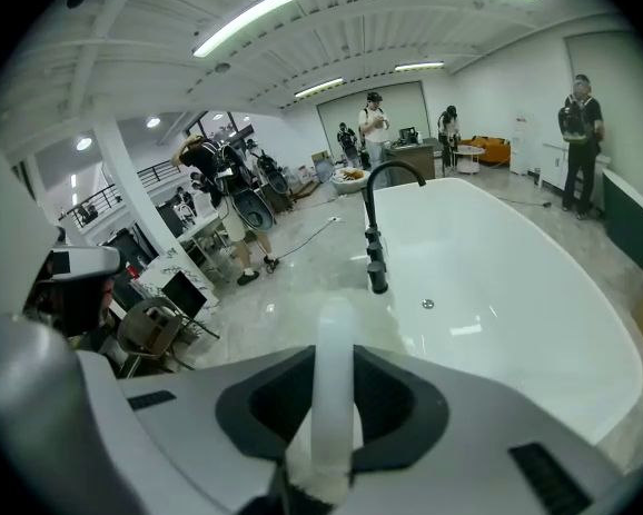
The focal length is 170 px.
the black faucet at pixel (372, 207) distance from viewpoint: 2 ft.
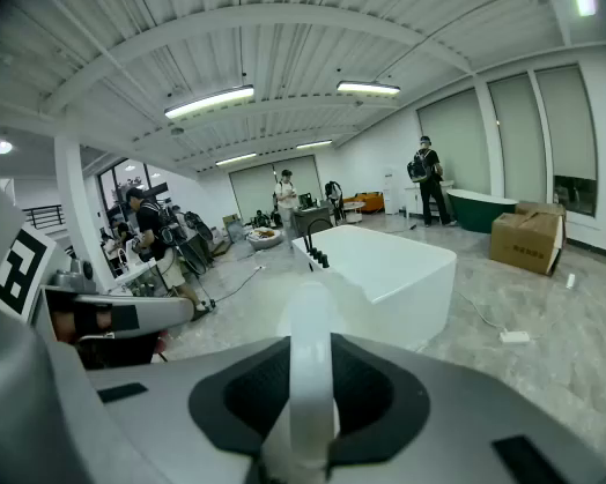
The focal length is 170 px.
the bathtub at pixel (396, 273) distance from viewpoint: 4 ft.
